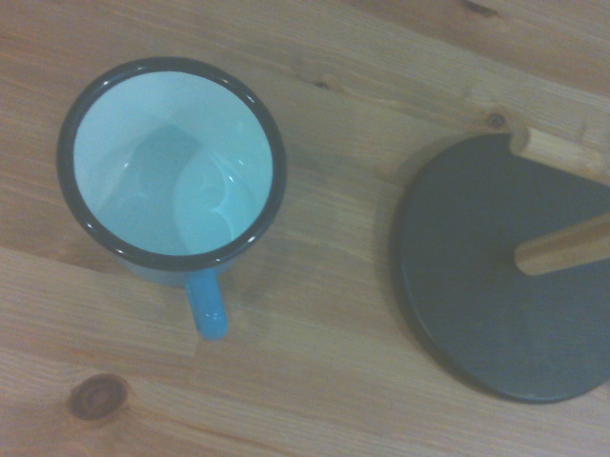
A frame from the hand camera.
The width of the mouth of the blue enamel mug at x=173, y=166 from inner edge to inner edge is 0.083 meters.
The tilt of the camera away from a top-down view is 19°.
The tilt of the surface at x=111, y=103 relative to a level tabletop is 86°.
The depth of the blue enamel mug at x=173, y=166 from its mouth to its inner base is 0.070 meters.
